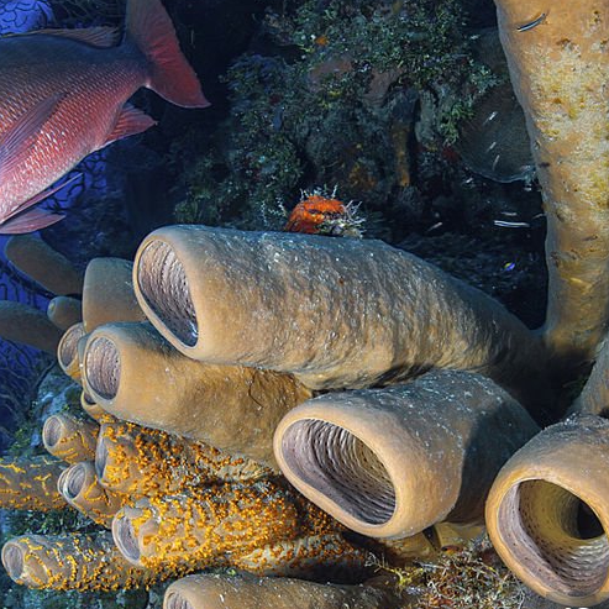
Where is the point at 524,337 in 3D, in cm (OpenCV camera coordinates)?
(74, 11, 255)

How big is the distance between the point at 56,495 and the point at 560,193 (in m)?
2.16

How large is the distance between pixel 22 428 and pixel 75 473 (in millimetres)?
1755

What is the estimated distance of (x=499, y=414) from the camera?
77.6 inches

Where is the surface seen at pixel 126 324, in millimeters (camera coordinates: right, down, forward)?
(-448, 62, 2111)

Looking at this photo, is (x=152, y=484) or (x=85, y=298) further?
(x=85, y=298)

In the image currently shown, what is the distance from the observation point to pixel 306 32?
13.3 feet

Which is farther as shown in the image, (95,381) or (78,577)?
(78,577)

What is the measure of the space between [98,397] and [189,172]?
2824mm

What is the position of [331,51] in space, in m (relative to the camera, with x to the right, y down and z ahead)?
(0.15, -1.16, 3.90)

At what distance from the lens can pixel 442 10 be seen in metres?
3.73

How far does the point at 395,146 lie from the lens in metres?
3.71

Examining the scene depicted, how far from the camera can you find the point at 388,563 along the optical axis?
97.3 inches

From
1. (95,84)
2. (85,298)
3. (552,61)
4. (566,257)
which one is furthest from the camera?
(95,84)

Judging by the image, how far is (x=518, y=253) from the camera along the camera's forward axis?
3.30 metres

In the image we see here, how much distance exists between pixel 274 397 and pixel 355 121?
6.43 ft

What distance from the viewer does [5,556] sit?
8.33 ft

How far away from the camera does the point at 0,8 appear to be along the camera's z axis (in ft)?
22.7

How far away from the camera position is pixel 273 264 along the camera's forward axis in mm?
1844

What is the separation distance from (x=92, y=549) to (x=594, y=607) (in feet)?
5.30

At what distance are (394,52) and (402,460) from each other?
8.64ft

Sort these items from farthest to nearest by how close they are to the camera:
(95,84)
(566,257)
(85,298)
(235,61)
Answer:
1. (235,61)
2. (95,84)
3. (85,298)
4. (566,257)

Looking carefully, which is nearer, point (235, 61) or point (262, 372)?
point (262, 372)
